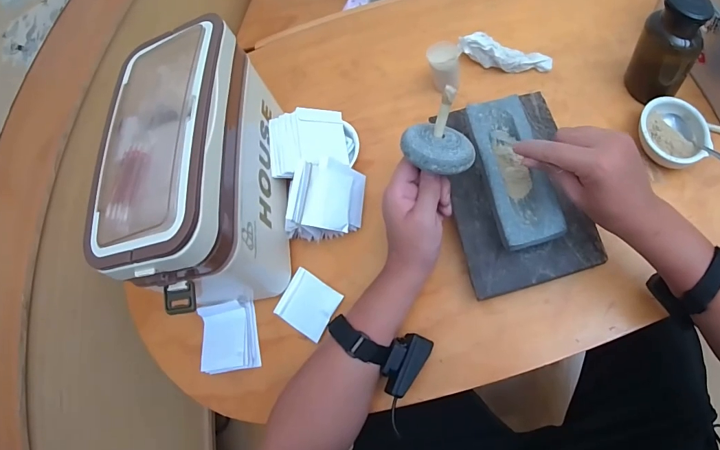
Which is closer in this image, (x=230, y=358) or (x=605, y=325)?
(x=605, y=325)

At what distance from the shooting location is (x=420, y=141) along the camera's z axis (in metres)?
0.38

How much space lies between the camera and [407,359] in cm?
40.5

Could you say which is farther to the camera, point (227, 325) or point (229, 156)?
point (227, 325)

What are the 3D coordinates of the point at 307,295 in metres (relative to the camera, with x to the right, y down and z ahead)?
(-0.064, 0.083, 0.494)

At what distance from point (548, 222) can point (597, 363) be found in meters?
0.32

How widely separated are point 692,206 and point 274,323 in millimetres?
538

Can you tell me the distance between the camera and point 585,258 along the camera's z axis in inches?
15.25

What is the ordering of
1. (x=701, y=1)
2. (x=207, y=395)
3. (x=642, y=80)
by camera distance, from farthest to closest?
1. (x=207, y=395)
2. (x=642, y=80)
3. (x=701, y=1)

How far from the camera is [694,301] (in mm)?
290

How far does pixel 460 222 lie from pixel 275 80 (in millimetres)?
399

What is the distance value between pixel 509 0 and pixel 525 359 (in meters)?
0.54

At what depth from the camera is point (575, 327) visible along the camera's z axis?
0.40 meters

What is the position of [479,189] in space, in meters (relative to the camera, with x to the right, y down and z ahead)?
(0.128, -0.038, 0.441)

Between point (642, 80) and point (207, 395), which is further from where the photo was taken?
point (207, 395)

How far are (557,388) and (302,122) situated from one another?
0.84 m

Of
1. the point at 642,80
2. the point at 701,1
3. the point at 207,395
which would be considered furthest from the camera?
the point at 207,395

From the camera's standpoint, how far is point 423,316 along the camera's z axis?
463 mm

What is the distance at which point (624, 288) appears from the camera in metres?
0.40

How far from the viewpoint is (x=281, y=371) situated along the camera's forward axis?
0.48m

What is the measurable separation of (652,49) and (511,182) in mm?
254

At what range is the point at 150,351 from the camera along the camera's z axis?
1.806 feet

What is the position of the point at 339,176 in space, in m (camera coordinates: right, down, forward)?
(-0.024, -0.054, 0.482)
